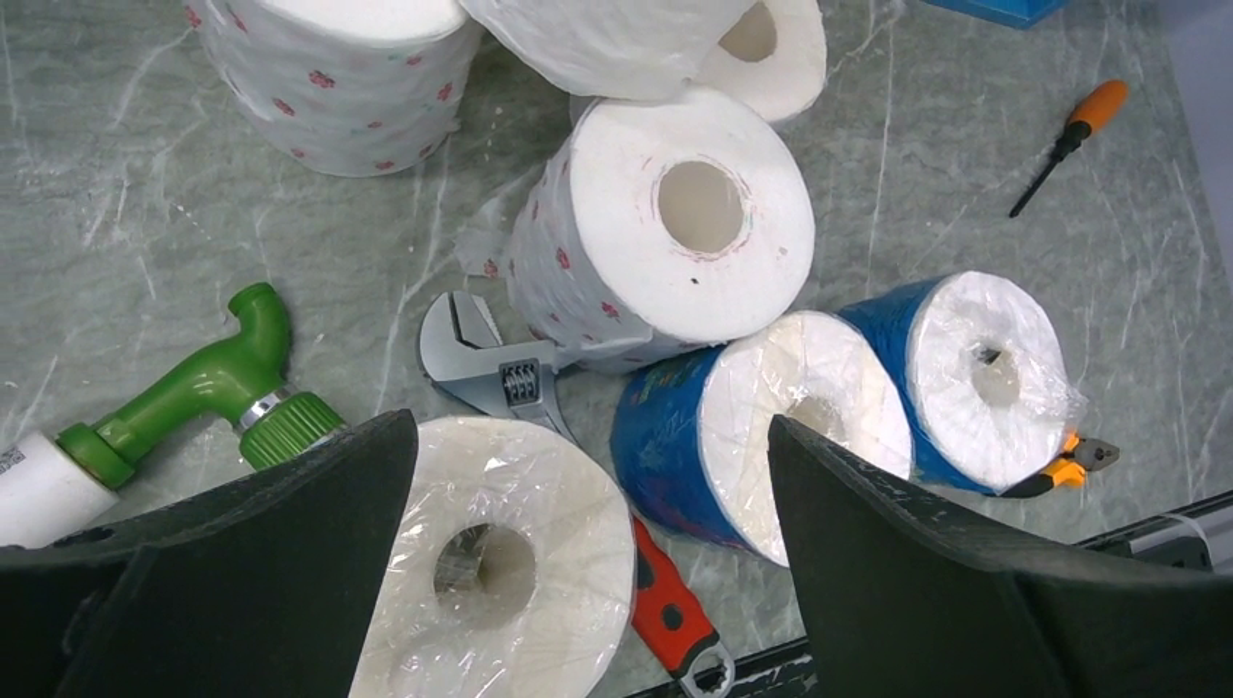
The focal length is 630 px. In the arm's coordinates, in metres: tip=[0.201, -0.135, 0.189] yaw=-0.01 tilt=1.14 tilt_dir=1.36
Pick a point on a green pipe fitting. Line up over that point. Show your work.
Green pipe fitting: at (224, 378)
Spot straight below the gripper: (509, 444)
Error right in the picture ≈ -0.101 m
Error up in the picture ≈ 0.028 m
Picture right, in the arm's axes = (cos(yaw), sin(yaw)) = (cos(-0.01), sin(-0.01)) = (1.000, -0.010)
Picture up, in the arm's axes = (-sin(yaw), cos(yaw)) = (0.010, 1.000)
Move = error right * picture right + error up * picture up = -0.101 * (1.000, -0.010) + 0.028 * (0.010, 1.000) = (-0.101, 0.029) m
New position = tip + move = (0.201, -0.135) + (-0.101, 0.029) = (0.100, -0.106) m
Distance to move = sqrt((-0.101)^2 + 0.029^2) = 0.105 m
Lined up before the move (within 0.02 m)? 0.105 >= 0.02, so no
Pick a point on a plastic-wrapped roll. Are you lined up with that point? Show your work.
Plastic-wrapped roll: at (957, 330)
Spot straight below the gripper: (509, 444)
Error right in the picture ≈ 0.221 m
Error up in the picture ≈ 0.062 m
Picture right, in the arm's axes = (cos(yaw), sin(yaw)) = (cos(-0.01), sin(-0.01)) = (1.000, -0.010)
Picture up, in the arm's axes = (-sin(yaw), cos(yaw)) = (0.010, 1.000)
Move = error right * picture right + error up * picture up = 0.221 * (1.000, -0.010) + 0.062 * (0.010, 1.000) = (0.222, 0.060) m
New position = tip + move = (0.201, -0.135) + (0.222, 0.060) = (0.423, -0.075) m
Distance to move = sqrt(0.222^2 + 0.060^2) = 0.230 m
Lined up (within 0.02 m)? 0.230 >= 0.02, so no
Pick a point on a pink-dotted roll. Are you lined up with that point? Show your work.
Pink-dotted roll: at (345, 71)
Spot straight below the gripper: (509, 444)
Error right in the picture ≈ -0.065 m
Error up in the picture ≈ 0.134 m
Picture right, in the arm's axes = (cos(yaw), sin(yaw)) = (cos(-0.01), sin(-0.01)) = (1.000, -0.010)
Picture up, in the arm's axes = (-sin(yaw), cos(yaw)) = (0.010, 1.000)
Move = error right * picture right + error up * picture up = -0.065 * (1.000, -0.010) + 0.134 * (0.010, 1.000) = (-0.064, 0.135) m
New position = tip + move = (0.201, -0.135) + (-0.064, 0.135) = (0.137, 0.000) m
Distance to move = sqrt((-0.064)^2 + 0.135^2) = 0.149 m
Lined up (within 0.02 m)? 0.149 >= 0.02, so no
